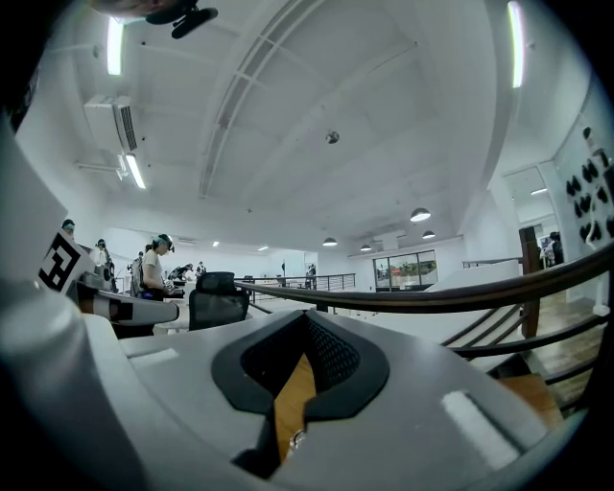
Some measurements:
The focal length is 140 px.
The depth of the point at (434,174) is 2.8 meters.
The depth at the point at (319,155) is 2.7 meters.
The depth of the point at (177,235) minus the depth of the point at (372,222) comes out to -2.3 meters.
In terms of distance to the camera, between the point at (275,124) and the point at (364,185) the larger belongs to the point at (364,185).
